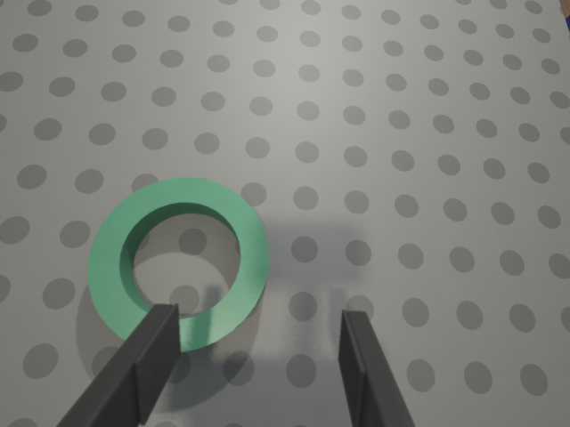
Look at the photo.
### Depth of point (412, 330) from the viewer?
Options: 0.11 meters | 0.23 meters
0.23 meters

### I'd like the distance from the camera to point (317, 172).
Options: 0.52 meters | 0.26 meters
0.26 meters

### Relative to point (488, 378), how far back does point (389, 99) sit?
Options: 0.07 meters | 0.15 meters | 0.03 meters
0.07 meters

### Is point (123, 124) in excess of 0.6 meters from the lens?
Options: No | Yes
No

